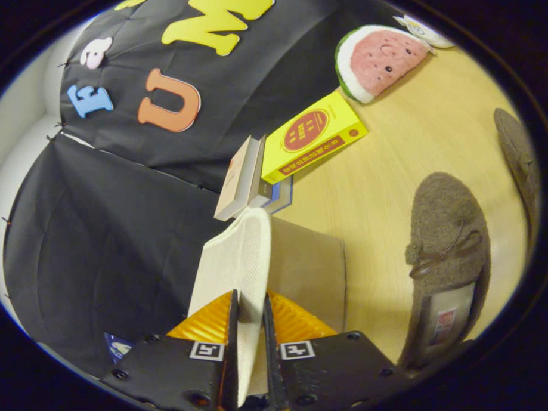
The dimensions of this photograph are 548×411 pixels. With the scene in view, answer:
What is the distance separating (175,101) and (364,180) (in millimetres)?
762

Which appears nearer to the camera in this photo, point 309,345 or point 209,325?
point 309,345

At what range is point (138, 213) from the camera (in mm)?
815

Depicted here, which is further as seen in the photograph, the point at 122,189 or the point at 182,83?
the point at 122,189

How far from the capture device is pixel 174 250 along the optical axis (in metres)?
0.859

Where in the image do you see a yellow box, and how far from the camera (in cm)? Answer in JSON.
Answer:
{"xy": [313, 136], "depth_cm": 38.1}

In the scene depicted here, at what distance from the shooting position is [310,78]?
1.634 ft

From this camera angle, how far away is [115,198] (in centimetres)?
76.8

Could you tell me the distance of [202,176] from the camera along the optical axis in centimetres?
96.2

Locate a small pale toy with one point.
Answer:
[426, 31]

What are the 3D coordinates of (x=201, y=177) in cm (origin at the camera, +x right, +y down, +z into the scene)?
(-38.4, -17.3, 96.3)

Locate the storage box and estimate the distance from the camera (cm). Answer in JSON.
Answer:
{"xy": [307, 269], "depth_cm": 19.3}

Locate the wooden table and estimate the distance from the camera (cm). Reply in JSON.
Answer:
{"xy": [393, 167], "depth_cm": 25.2}

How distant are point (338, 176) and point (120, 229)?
3.313ft

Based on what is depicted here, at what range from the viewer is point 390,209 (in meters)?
0.234

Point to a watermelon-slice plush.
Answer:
(375, 61)

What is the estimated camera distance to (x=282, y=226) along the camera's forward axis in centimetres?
19.6

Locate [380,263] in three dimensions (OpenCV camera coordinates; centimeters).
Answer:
(14.1, 8.5, 21.2)

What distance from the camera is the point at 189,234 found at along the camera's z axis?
2.991 feet

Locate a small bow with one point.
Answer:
[451, 252]

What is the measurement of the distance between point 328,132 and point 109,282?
1.151m

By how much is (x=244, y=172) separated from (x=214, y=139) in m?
0.391

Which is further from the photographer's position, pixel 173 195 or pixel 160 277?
pixel 173 195
